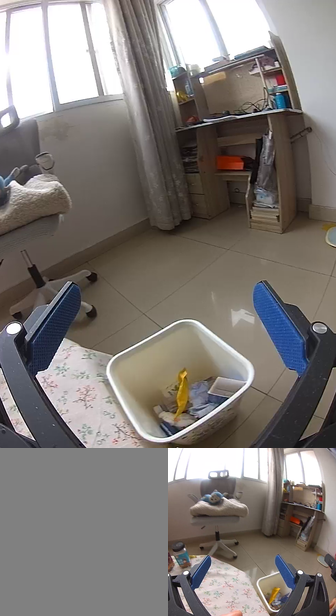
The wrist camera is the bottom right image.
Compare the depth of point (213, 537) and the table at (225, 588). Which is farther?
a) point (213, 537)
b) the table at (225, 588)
a
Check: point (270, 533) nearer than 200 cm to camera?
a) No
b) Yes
b
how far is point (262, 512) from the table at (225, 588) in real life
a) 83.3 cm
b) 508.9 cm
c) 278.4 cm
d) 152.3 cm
d
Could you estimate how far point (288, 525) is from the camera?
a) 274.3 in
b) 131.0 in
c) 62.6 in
c
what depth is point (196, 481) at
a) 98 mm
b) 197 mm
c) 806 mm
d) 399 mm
c
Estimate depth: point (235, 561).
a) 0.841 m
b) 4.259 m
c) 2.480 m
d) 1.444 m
a
